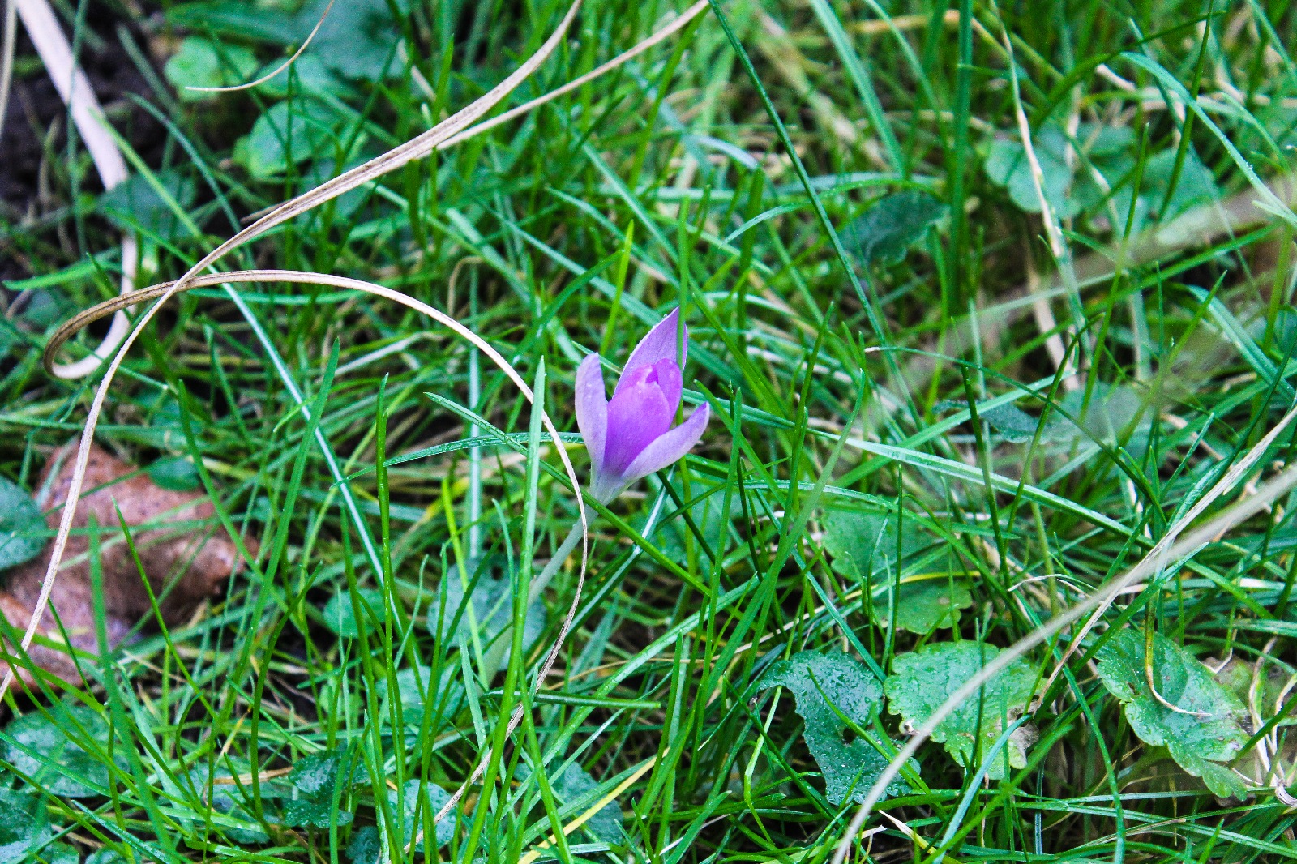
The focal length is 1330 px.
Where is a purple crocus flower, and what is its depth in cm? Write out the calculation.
Pixel: (635, 412)
Opposite edges: (602, 500), (678, 308)
Size in the image = sqrt((678 - 602)**2 + (500 - 308)**2) = 206 px
True size ~ 4.4 cm
Distance = focal length * true size / size in the image = 1330 * 4.4 / 206 = 28.4 cm
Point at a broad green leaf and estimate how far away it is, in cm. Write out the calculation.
Pixel: (1191, 714)
Opposite edges: (1112, 639), (1245, 792)
Size in the image = sqrt((1245 - 1112)**2 + (792 - 639)**2) = 203 px
True size ~ 4.8 cm
Distance = focal length * true size / size in the image = 1330 * 4.8 / 203 = 31.4 cm
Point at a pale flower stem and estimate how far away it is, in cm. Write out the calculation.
Pixel: (536, 592)
Opposite edges: (483, 672), (592, 509)
Size in the image = sqrt((592 - 483)**2 + (672 - 509)**2) = 196 px
True size ~ 4.6 cm
Distance = focal length * true size / size in the image = 1330 * 4.6 / 196 = 31.2 cm
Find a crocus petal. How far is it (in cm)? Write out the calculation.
Pixel: (592, 410)
Opposite edges: (588, 354), (597, 472)
Size in the image = sqrt((597 - 588)**2 + (472 - 354)**2) = 118 px
True size ~ 2.5 cm
Distance = focal length * true size / size in the image = 1330 * 2.5 / 118 = 28.2 cm
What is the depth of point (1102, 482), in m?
0.373
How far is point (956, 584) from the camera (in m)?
0.350
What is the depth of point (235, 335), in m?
0.438
